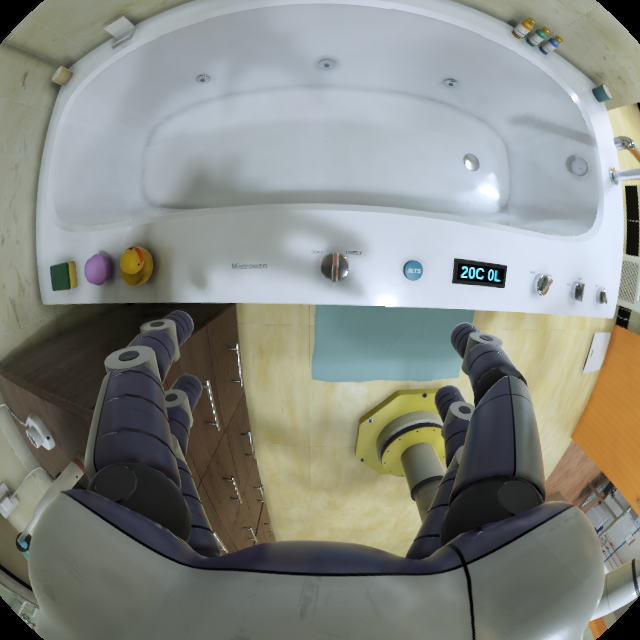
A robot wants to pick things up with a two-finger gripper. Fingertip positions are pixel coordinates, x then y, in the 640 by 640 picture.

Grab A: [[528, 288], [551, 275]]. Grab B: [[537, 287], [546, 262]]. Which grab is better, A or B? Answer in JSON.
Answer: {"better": "A", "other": "finger_hits_object"}

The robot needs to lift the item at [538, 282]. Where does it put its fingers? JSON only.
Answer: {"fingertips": [[533, 296], [543, 271]]}

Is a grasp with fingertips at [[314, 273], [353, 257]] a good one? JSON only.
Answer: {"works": true}

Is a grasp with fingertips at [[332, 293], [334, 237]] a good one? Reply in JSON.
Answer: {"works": true}

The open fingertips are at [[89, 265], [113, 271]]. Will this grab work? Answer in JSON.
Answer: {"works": true}

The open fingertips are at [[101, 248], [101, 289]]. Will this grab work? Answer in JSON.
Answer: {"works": true}

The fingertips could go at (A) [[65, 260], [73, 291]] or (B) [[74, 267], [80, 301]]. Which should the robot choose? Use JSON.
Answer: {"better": "A", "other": "finger_hits_object"}

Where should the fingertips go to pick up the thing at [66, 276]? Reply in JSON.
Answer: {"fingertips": [[64, 259], [68, 292]]}

